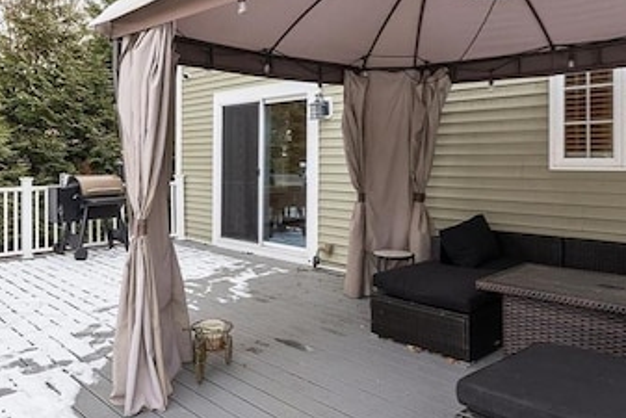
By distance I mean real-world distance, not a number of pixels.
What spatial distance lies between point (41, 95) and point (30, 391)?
6.83 metres

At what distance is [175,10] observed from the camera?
2.76m

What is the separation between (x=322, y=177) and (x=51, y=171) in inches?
188

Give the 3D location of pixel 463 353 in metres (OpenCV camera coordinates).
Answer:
(0.99, 0.97, 3.97)

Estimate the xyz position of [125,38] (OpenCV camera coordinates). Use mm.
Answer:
(-1149, -1042, 3190)

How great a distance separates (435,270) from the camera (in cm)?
458

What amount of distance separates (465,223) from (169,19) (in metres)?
3.33

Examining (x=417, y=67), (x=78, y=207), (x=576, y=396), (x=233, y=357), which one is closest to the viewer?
(x=576, y=396)

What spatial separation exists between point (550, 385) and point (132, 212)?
2.29m

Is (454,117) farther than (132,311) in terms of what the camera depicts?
Yes

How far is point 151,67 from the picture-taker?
9.99 feet

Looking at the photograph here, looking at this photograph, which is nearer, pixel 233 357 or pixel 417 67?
pixel 233 357

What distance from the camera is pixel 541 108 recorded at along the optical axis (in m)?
5.25

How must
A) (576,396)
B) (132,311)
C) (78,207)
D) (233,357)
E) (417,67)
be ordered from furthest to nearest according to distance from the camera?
(78,207), (417,67), (233,357), (132,311), (576,396)

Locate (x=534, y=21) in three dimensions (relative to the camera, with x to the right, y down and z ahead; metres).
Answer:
(1.67, -1.45, 4.35)

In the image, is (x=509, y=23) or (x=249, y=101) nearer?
(x=509, y=23)

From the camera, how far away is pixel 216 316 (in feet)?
16.0

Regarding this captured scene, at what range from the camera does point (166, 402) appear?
3.16 m

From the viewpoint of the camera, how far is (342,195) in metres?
6.70

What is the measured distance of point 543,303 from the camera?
3539mm

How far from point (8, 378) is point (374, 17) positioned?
3645mm

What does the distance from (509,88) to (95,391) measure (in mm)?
4438

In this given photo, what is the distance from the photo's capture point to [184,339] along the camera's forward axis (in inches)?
149
